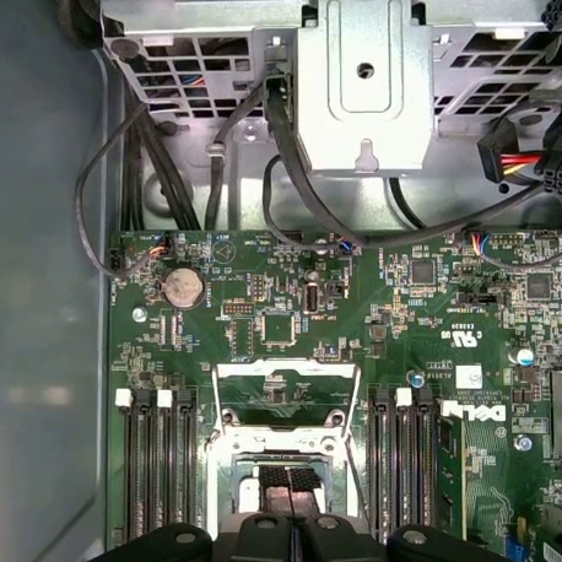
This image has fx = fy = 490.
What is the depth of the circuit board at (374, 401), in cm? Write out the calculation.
Physical size ≈ 13.8 cm
Endpoints: (371, 525), (378, 250)
Size in the image = √((378 − 371)² + (525 − 250)²) = 275 px
Distance = focal length × physical size ÷ size in the image = 490 × 13.8 ÷ 275 = 24.6 cm
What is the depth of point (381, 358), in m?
0.247
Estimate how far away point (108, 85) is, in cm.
25.6
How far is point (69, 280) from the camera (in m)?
0.214
